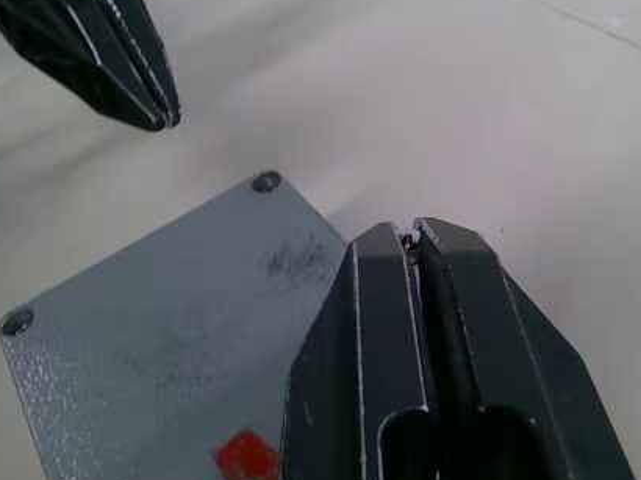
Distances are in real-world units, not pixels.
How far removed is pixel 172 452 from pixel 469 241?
0.068 meters

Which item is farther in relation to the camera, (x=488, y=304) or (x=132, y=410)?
(x=132, y=410)

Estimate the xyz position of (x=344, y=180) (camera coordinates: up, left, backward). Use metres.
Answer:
(0.022, -0.009, -0.229)

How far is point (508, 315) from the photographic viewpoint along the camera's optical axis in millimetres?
68

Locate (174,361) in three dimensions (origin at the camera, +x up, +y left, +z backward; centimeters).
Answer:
(-2.4, 2.8, -12.4)

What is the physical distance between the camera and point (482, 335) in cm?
6.5

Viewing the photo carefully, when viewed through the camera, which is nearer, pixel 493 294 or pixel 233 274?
pixel 493 294

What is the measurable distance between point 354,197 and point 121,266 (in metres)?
0.104

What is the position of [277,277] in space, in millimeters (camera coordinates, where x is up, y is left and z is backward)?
(-8, 9, -133)

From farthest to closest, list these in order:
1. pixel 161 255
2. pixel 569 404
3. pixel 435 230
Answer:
pixel 161 255, pixel 435 230, pixel 569 404

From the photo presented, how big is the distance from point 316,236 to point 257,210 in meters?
0.026

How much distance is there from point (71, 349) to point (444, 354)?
86mm

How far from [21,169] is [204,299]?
18.1 cm

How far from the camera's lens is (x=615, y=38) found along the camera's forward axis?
26.6cm

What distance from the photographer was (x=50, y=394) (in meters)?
0.124

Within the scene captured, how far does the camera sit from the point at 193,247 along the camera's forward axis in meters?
0.135

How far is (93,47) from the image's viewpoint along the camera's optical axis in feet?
0.425

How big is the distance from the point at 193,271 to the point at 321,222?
30mm

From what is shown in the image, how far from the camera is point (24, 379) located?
0.127m

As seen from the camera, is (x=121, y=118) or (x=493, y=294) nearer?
(x=493, y=294)

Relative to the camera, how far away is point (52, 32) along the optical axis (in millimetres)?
131

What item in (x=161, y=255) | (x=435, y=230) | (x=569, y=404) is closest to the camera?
(x=569, y=404)

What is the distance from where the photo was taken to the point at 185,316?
12.7 cm
